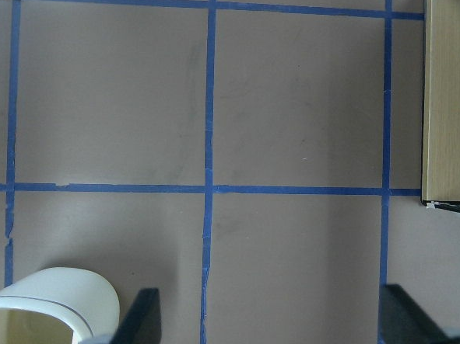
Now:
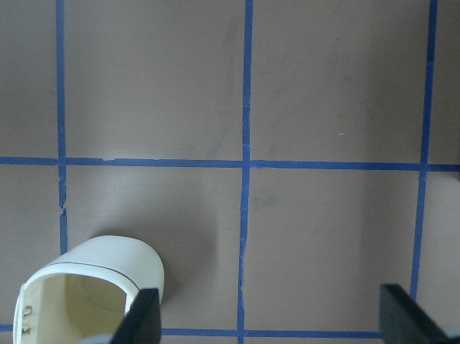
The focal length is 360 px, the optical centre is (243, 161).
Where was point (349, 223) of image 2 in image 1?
[314, 249]
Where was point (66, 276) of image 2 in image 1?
[10, 311]
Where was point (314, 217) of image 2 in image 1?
[278, 244]
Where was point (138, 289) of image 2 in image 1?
[87, 324]
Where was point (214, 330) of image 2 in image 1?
out of view
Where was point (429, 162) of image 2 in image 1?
[390, 187]
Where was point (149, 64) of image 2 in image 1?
[109, 86]
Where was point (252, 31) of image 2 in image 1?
[215, 56]
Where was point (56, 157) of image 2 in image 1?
[4, 182]
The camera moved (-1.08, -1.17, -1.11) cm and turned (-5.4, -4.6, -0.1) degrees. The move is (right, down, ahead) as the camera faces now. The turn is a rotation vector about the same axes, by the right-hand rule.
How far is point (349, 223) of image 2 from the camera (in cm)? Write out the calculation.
In image 1: (314, 249)
Lens distortion: small
Corrected for the turn = (314, 249) rotated by (5.4, 4.6, 0.1) degrees = (343, 215)
Shift in y = 215 - 223 = -8 px, too small to triangulate
Estimated depth ≈ 48.6 cm
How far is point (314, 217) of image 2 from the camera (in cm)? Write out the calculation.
In image 1: (278, 244)
Lens distortion: small
Corrected for the turn = (278, 244) rotated by (5.4, 4.6, 0.1) degrees = (307, 210)
Shift in x = 307 - 314 = -7 px, too small to triangulate
Estimated depth ≈ 48.6 cm
